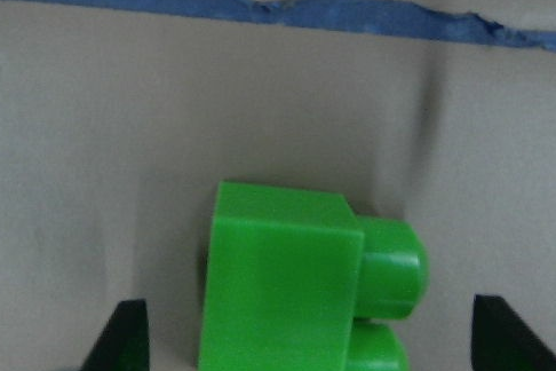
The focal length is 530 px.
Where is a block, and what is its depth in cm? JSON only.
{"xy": [288, 291], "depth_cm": 13.0}
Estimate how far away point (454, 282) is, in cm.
16.8
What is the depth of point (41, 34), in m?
0.151
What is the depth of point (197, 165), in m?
0.159
